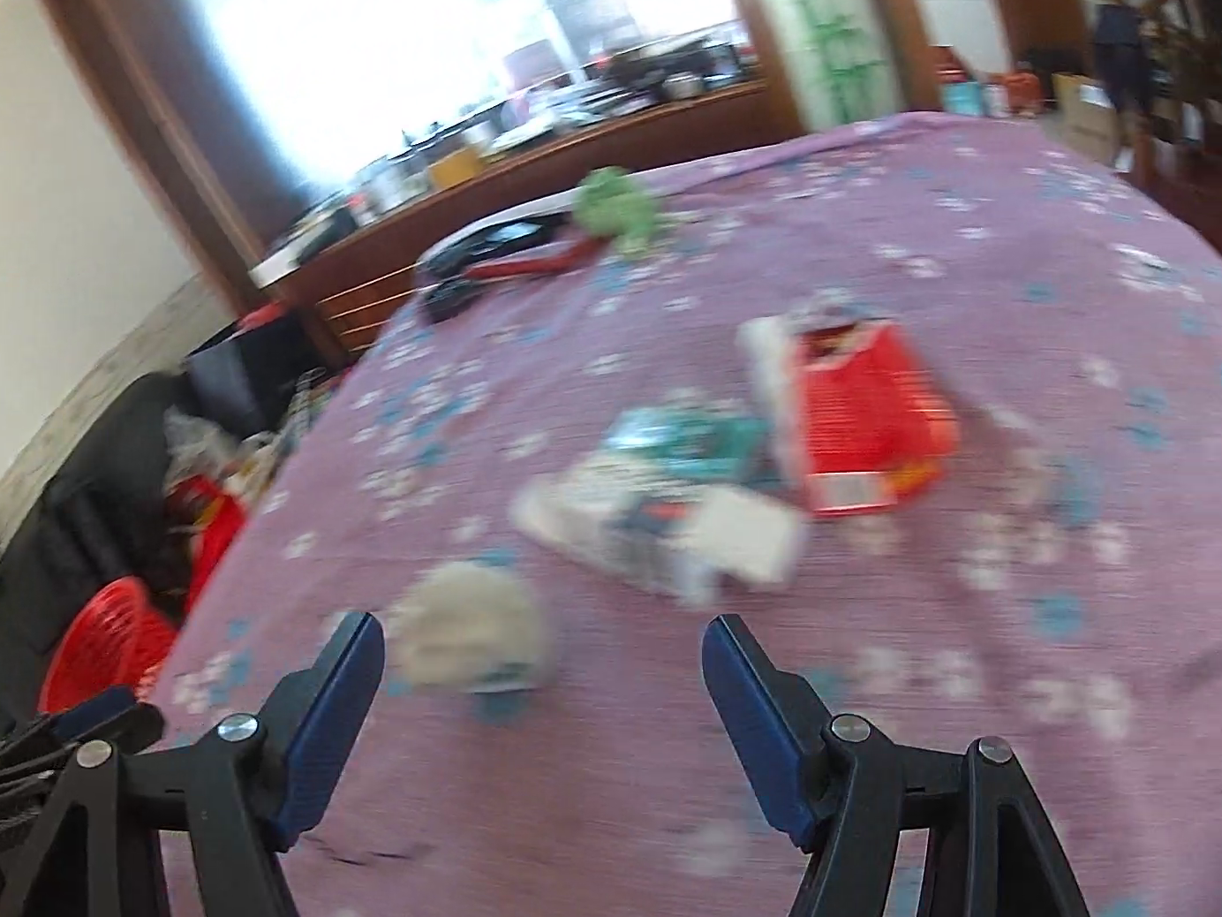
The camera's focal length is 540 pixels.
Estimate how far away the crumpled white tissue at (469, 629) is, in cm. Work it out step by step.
Real span ≈ 5.4 cm
Opposite edges: (463, 561), (475, 695)
Span in pixels = √((475 − 463)² + (695 − 561)²) = 135 px
Depth = focal length × real span ÷ span in pixels = 540 × 5.4 ÷ 135 = 21.6 cm
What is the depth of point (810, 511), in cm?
22.1
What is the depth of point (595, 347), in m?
0.402
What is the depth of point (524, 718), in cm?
21.4
